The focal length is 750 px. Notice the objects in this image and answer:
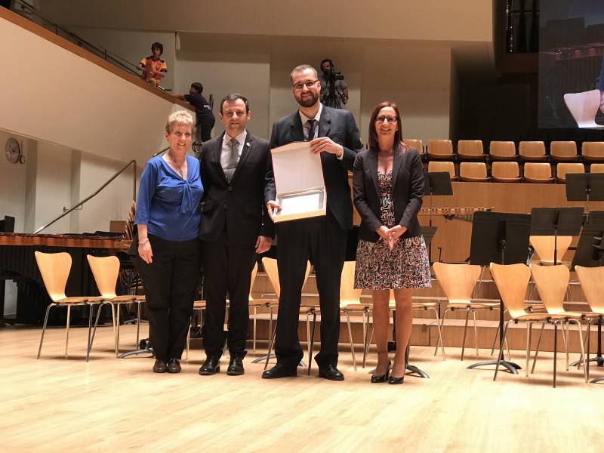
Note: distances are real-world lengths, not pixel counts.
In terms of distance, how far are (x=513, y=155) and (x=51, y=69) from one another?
6585mm

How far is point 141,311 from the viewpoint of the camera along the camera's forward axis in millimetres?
9234

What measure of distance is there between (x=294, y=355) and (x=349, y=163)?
111 centimetres

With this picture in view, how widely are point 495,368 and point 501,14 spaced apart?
1125 cm

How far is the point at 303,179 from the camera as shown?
408cm

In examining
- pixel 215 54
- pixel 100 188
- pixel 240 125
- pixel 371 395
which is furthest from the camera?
pixel 215 54

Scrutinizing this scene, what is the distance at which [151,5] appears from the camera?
13.5 m

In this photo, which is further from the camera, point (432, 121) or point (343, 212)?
point (432, 121)

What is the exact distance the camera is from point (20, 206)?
10.5m

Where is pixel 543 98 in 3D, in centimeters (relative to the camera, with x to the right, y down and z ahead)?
(417, -221, 1305)

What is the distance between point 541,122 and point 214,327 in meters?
10.1

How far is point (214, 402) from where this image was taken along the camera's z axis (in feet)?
11.0

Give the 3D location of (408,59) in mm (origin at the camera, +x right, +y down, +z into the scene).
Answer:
(1976, -3116, 14062)

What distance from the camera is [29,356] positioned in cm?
518

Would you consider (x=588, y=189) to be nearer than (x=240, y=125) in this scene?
No

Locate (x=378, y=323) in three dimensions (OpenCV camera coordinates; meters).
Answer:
(0.43, 0.54, 4.19)

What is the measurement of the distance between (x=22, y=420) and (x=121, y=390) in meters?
0.77

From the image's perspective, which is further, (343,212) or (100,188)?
(100,188)

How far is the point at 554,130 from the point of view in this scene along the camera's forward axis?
42.0ft

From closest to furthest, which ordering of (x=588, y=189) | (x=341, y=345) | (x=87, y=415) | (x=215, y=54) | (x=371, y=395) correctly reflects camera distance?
(x=87, y=415), (x=371, y=395), (x=341, y=345), (x=588, y=189), (x=215, y=54)

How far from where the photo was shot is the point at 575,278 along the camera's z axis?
795 centimetres

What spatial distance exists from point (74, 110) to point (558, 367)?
7.34m

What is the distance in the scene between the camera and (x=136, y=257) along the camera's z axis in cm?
466
